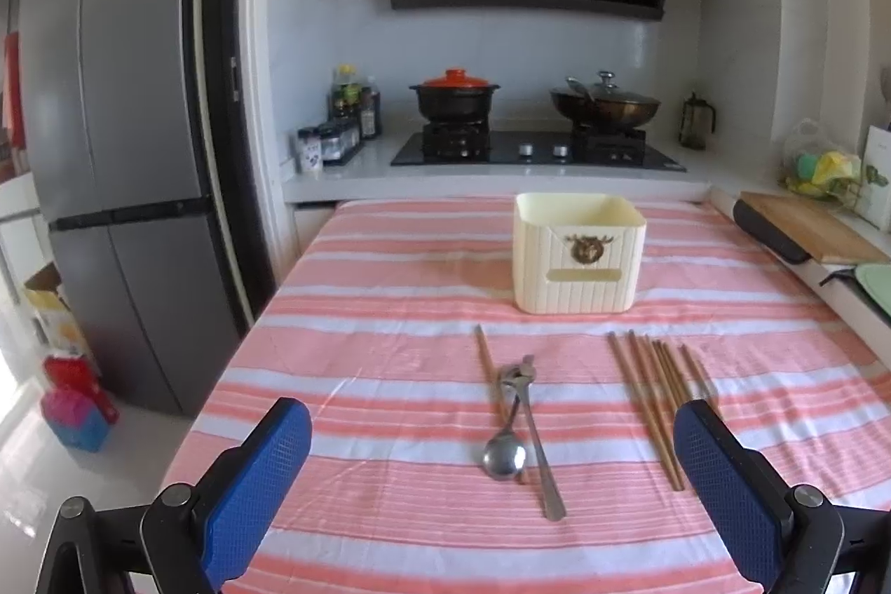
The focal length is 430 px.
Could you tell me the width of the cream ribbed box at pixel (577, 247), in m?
0.164 m
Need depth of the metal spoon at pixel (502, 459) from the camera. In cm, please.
35.4 cm
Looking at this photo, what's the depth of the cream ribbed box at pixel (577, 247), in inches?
20.4 in
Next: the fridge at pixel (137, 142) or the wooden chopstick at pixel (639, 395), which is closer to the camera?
the wooden chopstick
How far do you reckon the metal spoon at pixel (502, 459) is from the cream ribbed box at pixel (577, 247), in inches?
10.7 in
